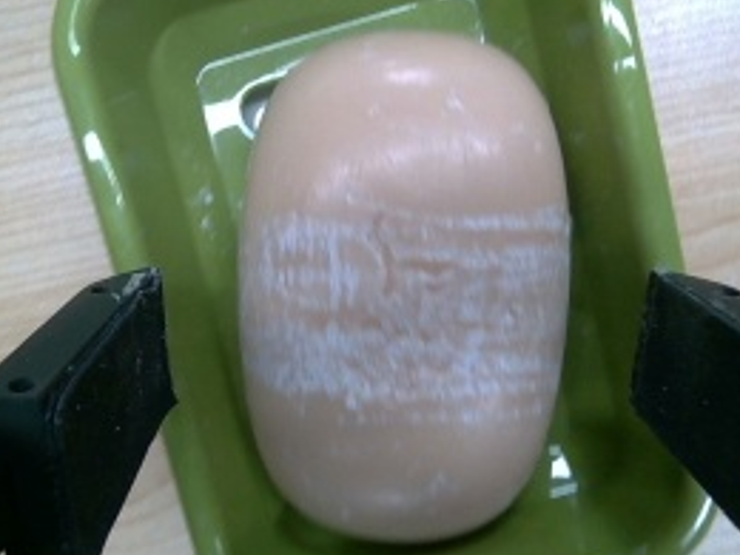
how far away is the soap at column 405, row 288 from the camera in this shot
Answer in a sentence.
Answer:
It's 85 mm away.
What's the camera's distance to the spot at column 536, row 229? Tell me briefly.
Answer:
About 88 mm from the camera.
The dish at column 120, row 169: less than 150 mm from camera?
Answer:
Yes.
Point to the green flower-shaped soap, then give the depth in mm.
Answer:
I can't find the green flower-shaped soap in this picture.
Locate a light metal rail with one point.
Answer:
I'd need a view that shows the light metal rail, and this one doesn't.
